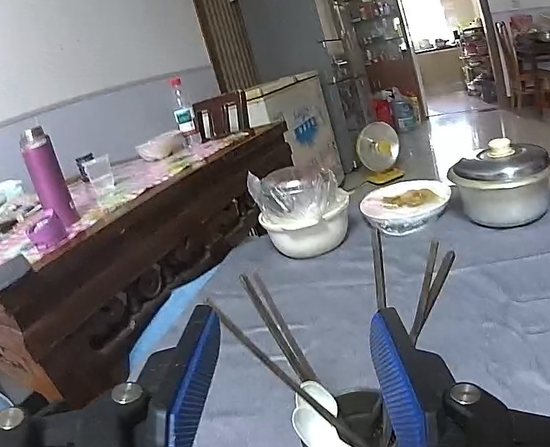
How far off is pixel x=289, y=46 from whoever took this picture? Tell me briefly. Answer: It's roughly 3.08 meters from the lens.
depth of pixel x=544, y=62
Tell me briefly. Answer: Its depth is about 3.43 meters.
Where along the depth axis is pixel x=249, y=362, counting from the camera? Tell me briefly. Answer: 0.54 meters, roughly.
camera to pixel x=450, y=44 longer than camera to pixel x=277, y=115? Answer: Yes
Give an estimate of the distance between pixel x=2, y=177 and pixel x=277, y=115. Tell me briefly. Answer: The distance is about 1.39 meters.
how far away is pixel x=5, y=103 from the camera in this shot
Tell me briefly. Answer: Close to 1.36 meters.
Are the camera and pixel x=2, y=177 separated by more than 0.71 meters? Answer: Yes
